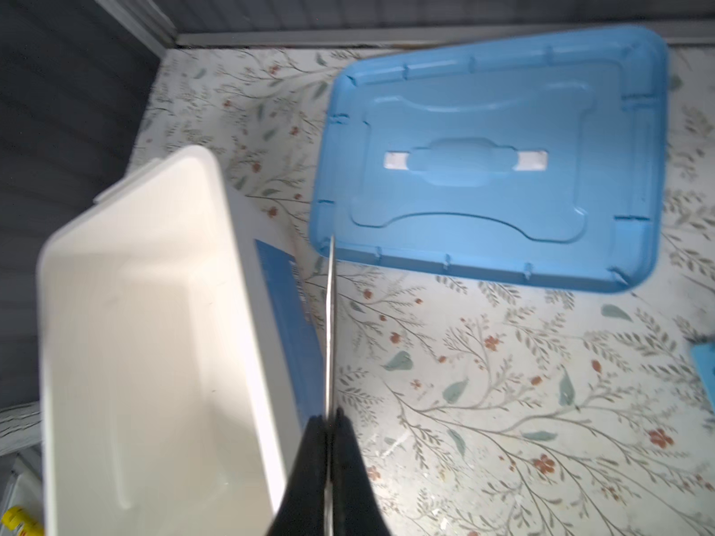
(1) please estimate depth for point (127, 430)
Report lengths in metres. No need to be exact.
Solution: Roughly 0.31 metres.
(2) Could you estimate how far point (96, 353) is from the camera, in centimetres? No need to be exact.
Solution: Roughly 30 centimetres.
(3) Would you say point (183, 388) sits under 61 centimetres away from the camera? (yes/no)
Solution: Yes.
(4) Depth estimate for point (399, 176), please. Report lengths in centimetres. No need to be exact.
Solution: Roughly 36 centimetres.
